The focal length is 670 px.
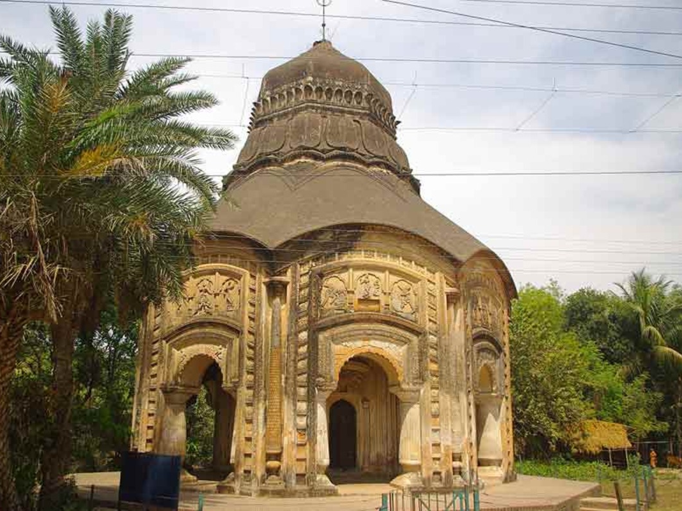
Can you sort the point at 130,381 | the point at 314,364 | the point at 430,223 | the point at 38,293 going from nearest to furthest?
the point at 38,293 < the point at 314,364 < the point at 430,223 < the point at 130,381

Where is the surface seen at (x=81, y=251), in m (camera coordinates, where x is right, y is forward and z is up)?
(-4.82, 12.42, 0.07)

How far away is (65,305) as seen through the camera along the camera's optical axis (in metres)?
12.5

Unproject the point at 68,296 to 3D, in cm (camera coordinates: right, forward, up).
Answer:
(-495, 1216, -75)

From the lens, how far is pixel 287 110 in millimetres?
23704

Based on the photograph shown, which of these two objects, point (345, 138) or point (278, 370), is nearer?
point (278, 370)

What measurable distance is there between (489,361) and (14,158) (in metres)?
14.9

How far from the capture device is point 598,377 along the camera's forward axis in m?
35.9

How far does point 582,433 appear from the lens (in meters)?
30.8

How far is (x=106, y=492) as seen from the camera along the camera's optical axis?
16.6 meters

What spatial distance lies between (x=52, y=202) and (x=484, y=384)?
14.7 m

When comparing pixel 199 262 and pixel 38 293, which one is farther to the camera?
pixel 199 262

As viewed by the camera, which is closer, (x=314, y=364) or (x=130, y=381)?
(x=314, y=364)

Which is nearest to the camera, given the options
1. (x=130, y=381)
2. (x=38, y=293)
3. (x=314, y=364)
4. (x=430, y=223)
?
(x=38, y=293)

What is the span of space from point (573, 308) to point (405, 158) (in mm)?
24471

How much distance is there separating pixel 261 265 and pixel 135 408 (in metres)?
5.39

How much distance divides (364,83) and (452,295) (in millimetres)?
9370

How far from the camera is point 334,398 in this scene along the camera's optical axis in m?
21.8

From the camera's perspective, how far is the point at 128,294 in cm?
1359

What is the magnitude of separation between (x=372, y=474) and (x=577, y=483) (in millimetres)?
6237

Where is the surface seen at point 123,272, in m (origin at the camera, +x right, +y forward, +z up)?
(-4.13, 12.74, -0.32)

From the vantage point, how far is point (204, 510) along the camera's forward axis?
13592mm

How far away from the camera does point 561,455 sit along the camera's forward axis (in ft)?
102
